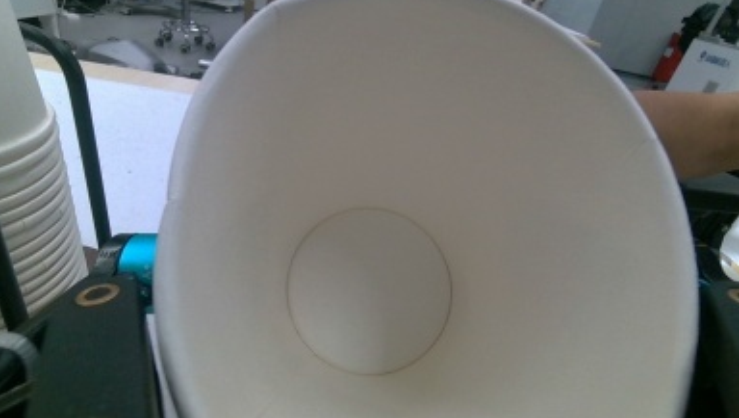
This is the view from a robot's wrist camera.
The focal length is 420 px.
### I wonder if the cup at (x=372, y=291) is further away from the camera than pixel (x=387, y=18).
Yes

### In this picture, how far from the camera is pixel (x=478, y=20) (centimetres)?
8.5 centimetres

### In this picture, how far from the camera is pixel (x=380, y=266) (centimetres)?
13.0 centimetres

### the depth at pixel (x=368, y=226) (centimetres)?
13.3 centimetres

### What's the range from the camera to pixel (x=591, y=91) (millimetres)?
85 millimetres

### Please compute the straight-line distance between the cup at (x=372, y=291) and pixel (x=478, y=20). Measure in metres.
0.079 metres

